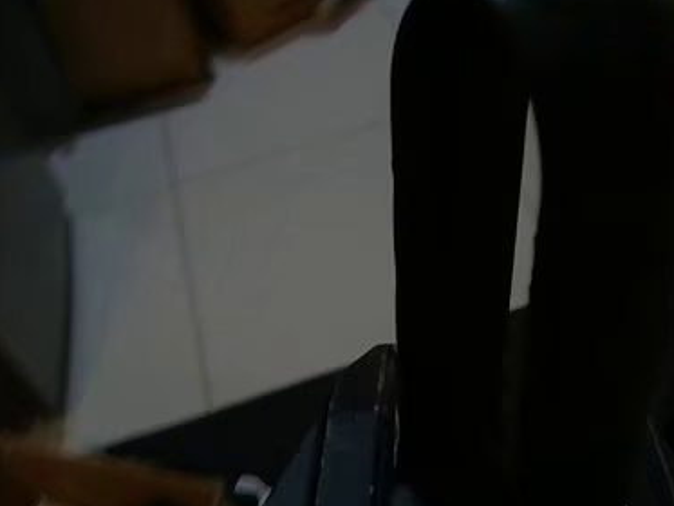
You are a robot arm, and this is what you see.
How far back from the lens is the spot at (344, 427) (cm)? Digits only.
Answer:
7.5
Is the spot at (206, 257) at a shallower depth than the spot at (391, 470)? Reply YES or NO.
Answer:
NO.
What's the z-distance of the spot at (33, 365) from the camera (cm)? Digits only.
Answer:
81.1
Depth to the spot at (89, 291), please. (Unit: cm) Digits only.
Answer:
99.2
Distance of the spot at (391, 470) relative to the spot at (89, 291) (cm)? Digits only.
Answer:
97.7
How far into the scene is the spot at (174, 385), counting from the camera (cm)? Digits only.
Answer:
85.7
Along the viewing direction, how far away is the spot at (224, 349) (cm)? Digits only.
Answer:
88.0
